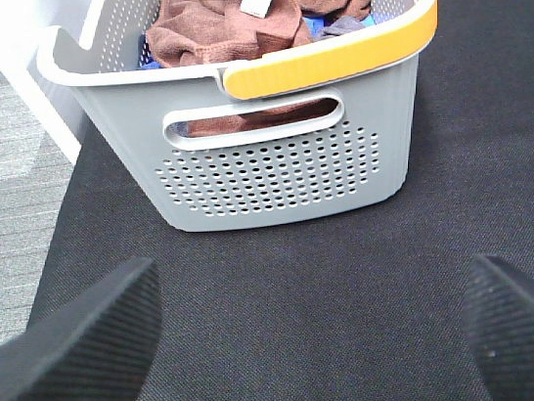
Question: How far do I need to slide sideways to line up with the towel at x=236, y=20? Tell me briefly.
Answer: Approximately 6.9 centimetres to the left.

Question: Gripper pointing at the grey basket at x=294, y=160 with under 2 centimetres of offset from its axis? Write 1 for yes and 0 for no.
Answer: 0

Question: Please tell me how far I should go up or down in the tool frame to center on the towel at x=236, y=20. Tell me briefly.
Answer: About 3.6 centimetres up.

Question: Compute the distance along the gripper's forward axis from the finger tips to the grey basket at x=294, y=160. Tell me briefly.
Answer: Something like 23.8 centimetres.

